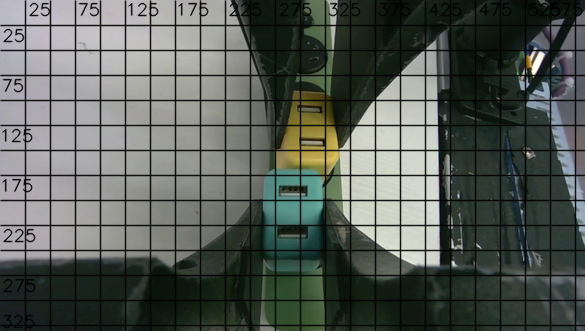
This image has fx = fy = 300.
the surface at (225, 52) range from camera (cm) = 26.4
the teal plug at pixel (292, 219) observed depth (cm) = 12.1
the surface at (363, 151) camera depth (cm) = 24.3
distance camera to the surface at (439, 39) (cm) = 32.8
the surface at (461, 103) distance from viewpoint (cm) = 27.7
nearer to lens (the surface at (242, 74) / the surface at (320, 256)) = surface at (320, 256)
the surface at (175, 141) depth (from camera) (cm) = 21.7
